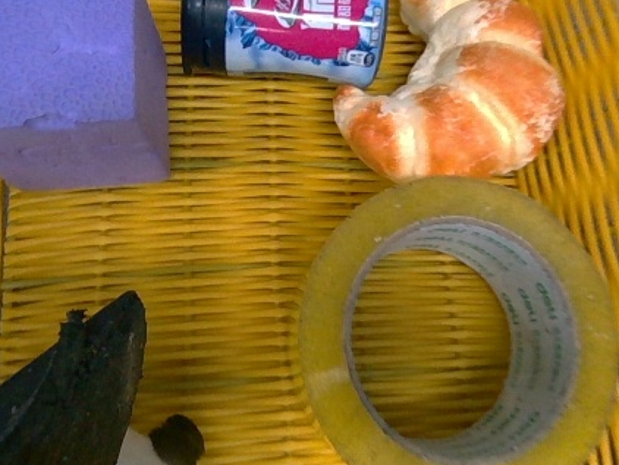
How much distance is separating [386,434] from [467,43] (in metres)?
0.152

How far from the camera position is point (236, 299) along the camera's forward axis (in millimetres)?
235

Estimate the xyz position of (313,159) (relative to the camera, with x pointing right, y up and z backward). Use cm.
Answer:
(0.2, 3.2, -25.4)

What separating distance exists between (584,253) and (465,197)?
0.153 feet

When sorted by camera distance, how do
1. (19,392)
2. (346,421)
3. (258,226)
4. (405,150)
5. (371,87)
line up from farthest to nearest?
(371,87)
(258,226)
(405,150)
(346,421)
(19,392)

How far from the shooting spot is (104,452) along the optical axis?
0.289ft

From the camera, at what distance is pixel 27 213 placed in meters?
0.232

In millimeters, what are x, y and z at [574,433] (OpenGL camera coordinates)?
(86, -65, -188)

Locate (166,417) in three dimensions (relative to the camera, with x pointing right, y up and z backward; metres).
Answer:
(-0.053, -0.068, -0.221)

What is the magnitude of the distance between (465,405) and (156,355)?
0.400 ft

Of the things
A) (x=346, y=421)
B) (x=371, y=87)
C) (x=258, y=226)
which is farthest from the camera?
(x=371, y=87)

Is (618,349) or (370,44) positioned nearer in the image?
(618,349)

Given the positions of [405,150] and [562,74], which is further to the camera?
[562,74]

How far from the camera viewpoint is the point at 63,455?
0.252 ft

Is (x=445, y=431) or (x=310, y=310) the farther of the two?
(x=445, y=431)

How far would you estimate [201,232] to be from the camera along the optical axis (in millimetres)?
241

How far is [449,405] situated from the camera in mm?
232

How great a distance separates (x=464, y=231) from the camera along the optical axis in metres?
0.209

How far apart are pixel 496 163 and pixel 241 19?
11.2 cm

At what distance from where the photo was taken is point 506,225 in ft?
0.663

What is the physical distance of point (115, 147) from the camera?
0.200 m

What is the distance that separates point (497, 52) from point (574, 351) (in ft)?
0.371

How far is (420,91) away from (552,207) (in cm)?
7.8
